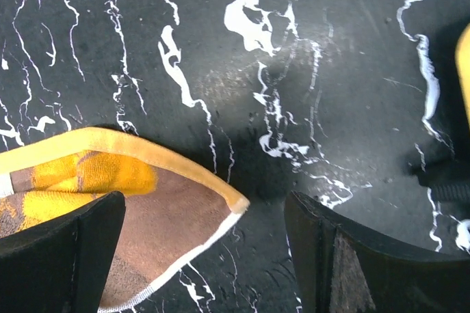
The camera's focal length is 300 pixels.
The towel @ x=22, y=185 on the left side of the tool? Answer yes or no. Yes.
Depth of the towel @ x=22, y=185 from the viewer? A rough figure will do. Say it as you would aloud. Twenty-two centimetres.
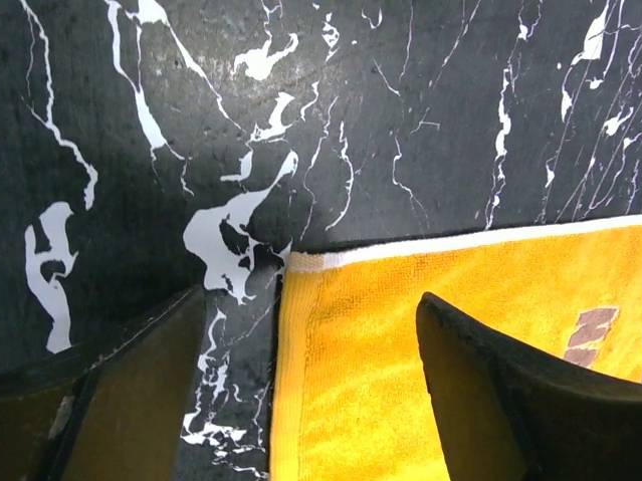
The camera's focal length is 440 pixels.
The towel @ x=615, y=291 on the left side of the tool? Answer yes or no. No.
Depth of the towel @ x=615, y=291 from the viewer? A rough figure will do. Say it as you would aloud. Twenty-seven centimetres.
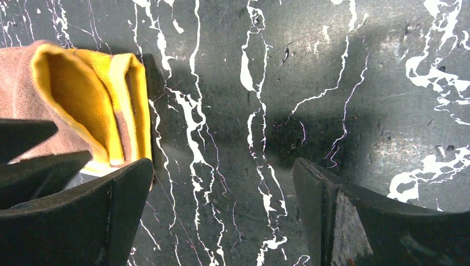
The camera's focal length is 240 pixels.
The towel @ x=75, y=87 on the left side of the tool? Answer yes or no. Yes.
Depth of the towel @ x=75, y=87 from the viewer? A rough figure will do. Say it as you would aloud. Twenty centimetres.
